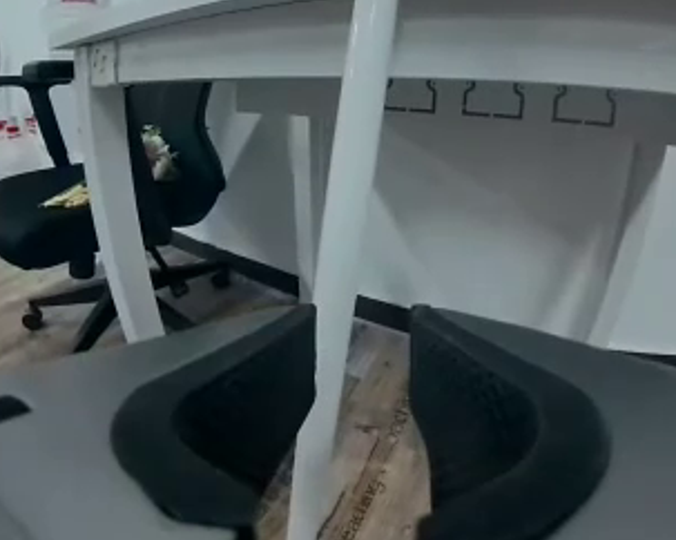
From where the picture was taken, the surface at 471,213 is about 70.8 centimeters away.
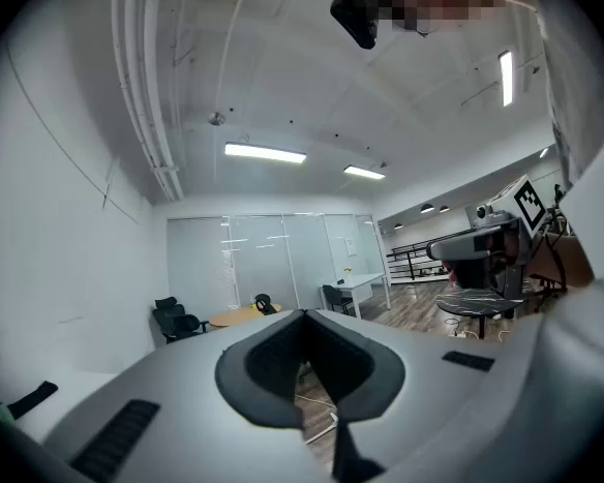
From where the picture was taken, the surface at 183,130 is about 174.3 centimeters away.
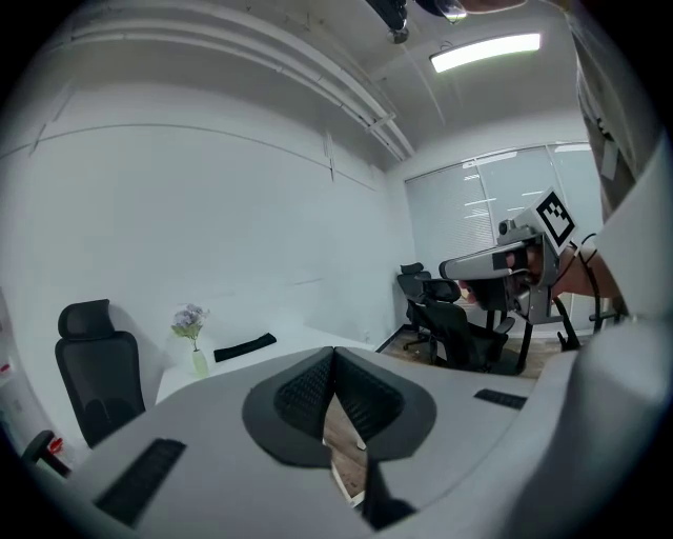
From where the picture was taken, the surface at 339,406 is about 106.6 centimeters away.
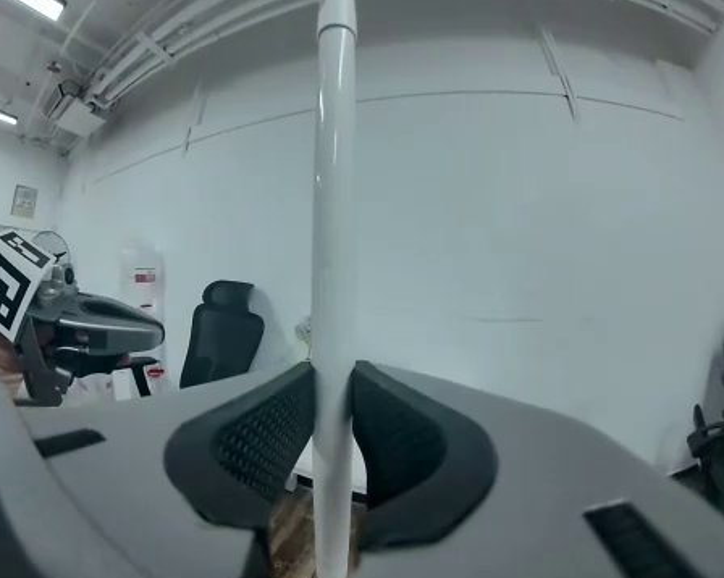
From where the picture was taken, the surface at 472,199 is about 94.7 centimeters away.
